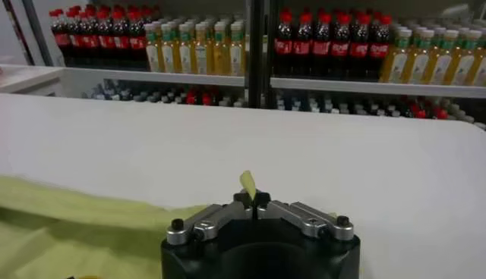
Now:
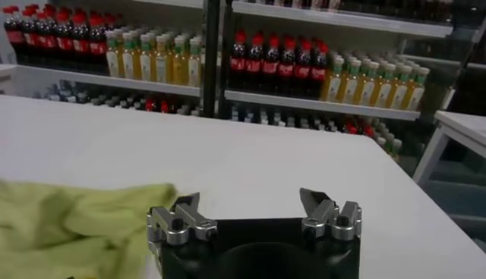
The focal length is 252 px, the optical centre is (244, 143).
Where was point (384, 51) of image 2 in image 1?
[457, 16]
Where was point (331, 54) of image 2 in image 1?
[394, 27]
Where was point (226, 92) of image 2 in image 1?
[272, 79]
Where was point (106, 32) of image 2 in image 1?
[145, 26]
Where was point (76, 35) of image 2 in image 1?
[116, 31]
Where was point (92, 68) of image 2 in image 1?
[133, 65]
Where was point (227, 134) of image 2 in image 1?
[290, 127]
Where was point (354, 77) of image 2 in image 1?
[424, 51]
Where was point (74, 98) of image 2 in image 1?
[117, 96]
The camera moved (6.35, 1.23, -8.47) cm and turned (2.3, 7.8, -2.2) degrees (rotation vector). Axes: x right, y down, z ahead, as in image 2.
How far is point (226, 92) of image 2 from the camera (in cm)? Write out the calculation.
Same point in image 1: (272, 79)
Lens distortion: small
Without the rotation = (272, 79) rotated by (-2.3, -7.8, 2.2) degrees = (240, 90)
Parallax in x = 240 − 226 = 14 px
Pixels from centre = 240 − 244 = -4 px
Depth = (focal length × move right − pixels from centre × move ahead) / parallax = (252 × 6.35 − (-4) × (-8.47)) / 14 = (1600.2 − 33.88) / 14 = 1566.32 / 14 = 111.9 cm
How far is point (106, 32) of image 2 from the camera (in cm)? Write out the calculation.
Same point in image 1: (145, 26)
Lens distortion: small
Without the rotation = (145, 26) rotated by (-2.3, -7.8, 2.2) degrees = (110, 27)
Parallax in y = 27 − 32 = -5 px, too small to triangulate
Estimated depth ≈ 107.9 cm
